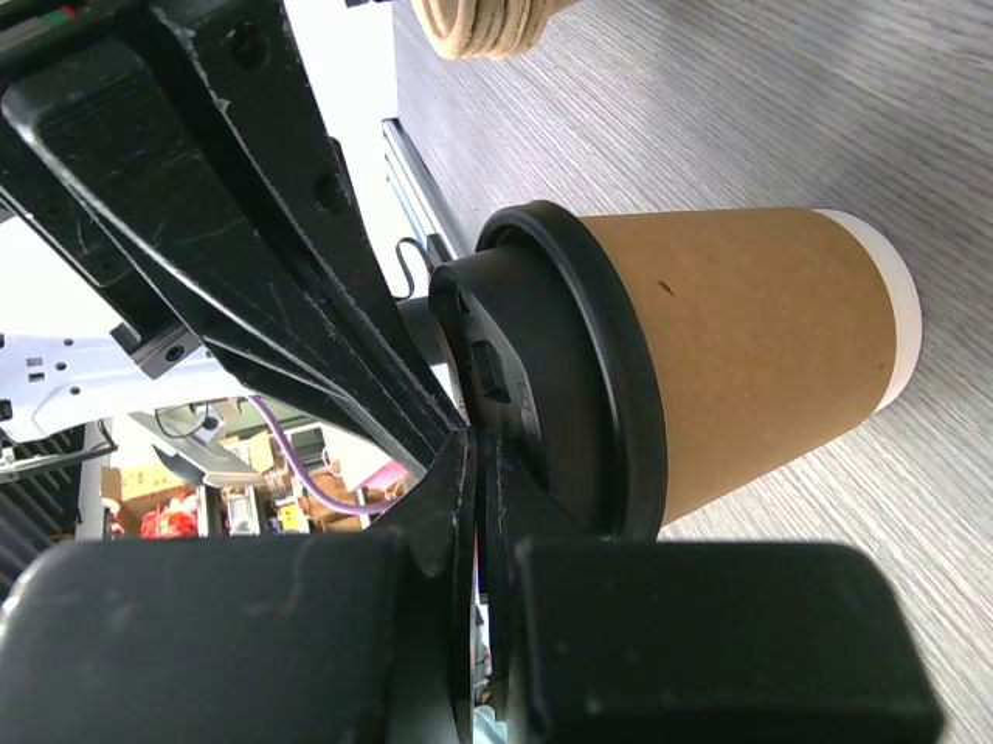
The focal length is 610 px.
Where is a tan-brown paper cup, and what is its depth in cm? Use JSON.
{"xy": [781, 313], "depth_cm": 12.8}
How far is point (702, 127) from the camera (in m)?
0.204
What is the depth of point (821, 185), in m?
0.165
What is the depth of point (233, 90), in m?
0.115
